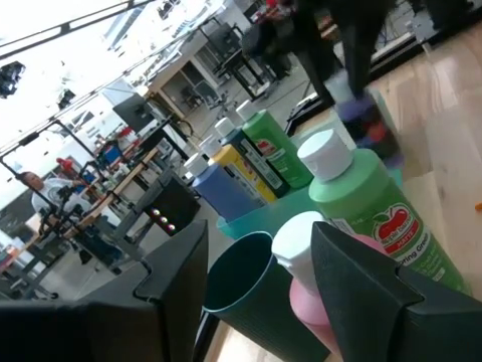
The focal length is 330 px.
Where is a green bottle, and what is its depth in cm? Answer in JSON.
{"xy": [261, 129], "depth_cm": 49.8}
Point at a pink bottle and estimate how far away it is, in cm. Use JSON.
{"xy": [290, 244], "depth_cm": 13.2}
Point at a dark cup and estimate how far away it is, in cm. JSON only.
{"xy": [250, 261], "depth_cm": 30.6}
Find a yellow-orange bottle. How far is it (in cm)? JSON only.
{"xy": [224, 155], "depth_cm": 47.9}
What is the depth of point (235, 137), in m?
0.518
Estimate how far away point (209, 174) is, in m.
0.437
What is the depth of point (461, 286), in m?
0.227
